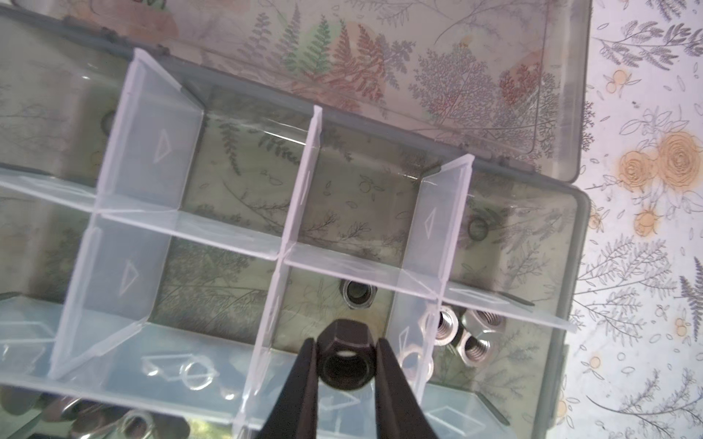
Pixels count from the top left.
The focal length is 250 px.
* **the black hex nut at (x=345, y=340) width (real) (inches):** 0.8
